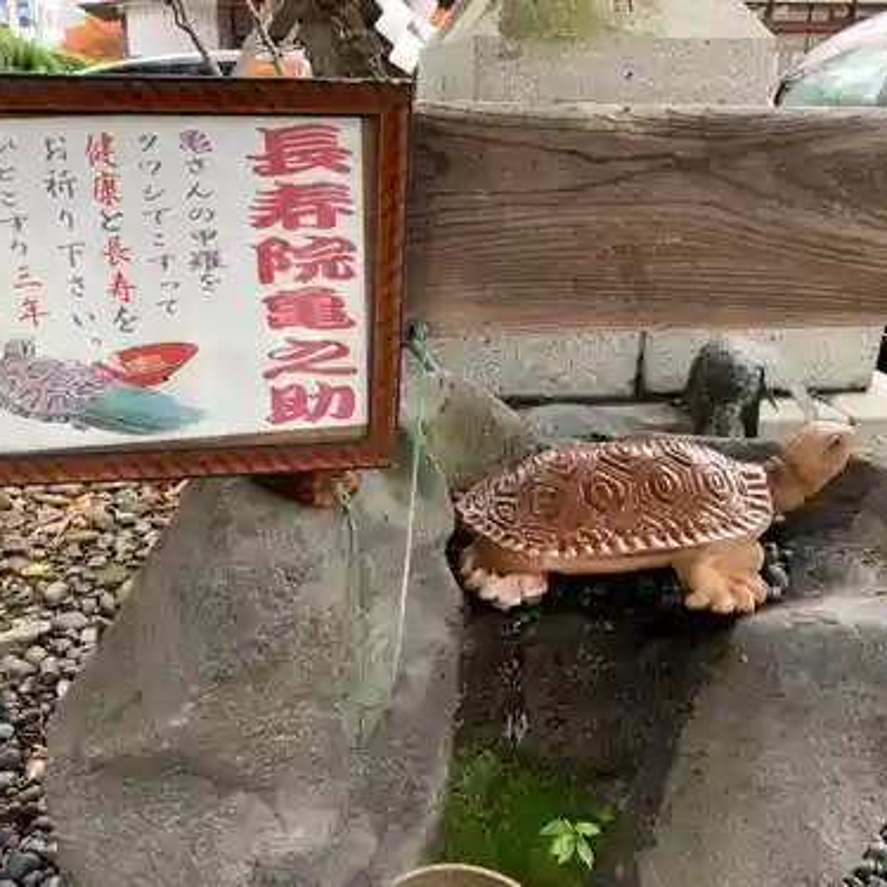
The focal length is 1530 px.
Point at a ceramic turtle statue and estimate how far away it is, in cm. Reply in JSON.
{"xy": [642, 516], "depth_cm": 127.2}
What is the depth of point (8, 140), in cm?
93.3
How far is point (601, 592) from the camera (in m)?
1.39
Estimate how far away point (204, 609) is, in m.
1.14
